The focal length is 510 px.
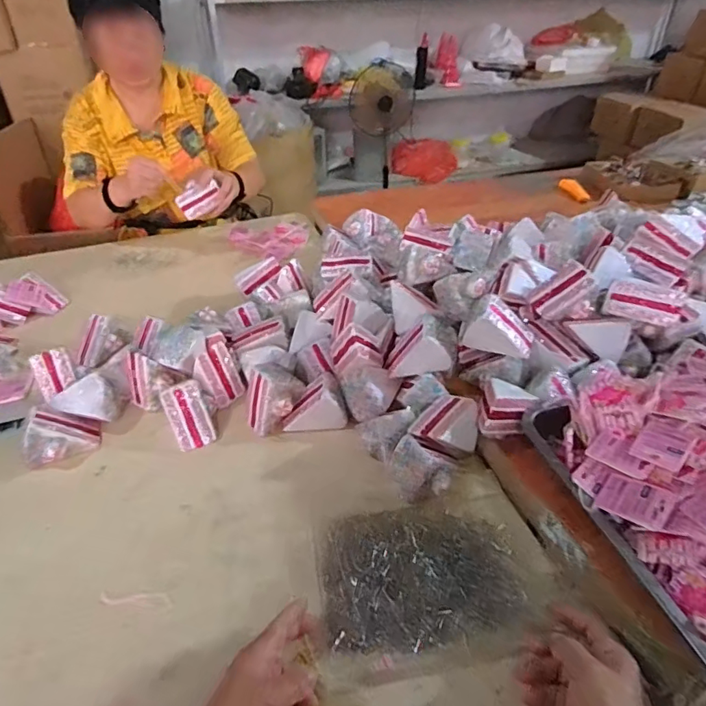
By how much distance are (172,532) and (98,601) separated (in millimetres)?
100

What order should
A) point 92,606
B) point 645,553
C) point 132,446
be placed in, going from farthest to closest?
point 132,446 → point 92,606 → point 645,553

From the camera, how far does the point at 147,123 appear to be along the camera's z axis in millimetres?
1252

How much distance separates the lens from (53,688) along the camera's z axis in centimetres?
48.6

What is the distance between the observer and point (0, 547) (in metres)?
0.610

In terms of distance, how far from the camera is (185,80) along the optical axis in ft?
4.175

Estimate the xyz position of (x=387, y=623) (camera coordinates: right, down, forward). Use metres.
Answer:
(0.034, 0.271, 0.518)

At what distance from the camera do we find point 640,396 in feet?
2.033

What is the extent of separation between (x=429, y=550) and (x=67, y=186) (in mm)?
1184

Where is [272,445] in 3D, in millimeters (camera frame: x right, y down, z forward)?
(-112, 127, 708)

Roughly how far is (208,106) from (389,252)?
687mm

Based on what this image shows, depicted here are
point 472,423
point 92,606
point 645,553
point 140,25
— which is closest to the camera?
point 645,553

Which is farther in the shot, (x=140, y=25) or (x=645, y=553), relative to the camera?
(x=140, y=25)

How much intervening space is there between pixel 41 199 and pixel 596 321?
2132 mm

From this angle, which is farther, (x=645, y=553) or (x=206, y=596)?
(x=206, y=596)

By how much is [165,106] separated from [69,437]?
93.3 cm

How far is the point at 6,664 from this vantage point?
1.649ft

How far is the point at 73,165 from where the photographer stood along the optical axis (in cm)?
121.5

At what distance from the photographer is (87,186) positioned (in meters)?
1.218

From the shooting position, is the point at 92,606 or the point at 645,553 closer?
the point at 645,553

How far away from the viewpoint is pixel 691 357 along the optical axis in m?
0.730

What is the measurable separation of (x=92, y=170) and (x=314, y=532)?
1.078 m

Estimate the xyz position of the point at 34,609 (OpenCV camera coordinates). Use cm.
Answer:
(-34.2, 27.5, 54.7)
